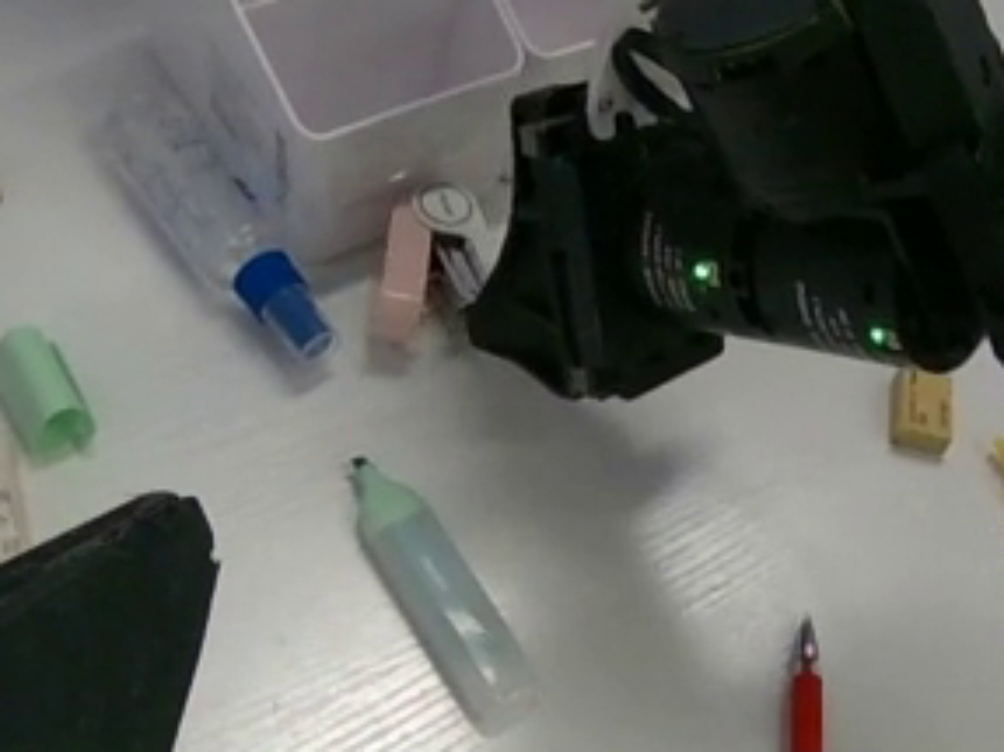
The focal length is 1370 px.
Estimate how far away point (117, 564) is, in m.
0.128
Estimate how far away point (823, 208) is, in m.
0.338
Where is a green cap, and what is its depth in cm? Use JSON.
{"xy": [36, 386], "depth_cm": 44.6}
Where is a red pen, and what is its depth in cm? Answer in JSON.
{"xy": [806, 697], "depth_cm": 45.5}
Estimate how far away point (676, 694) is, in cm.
45.4
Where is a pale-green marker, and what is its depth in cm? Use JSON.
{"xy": [463, 631], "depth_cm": 43.9}
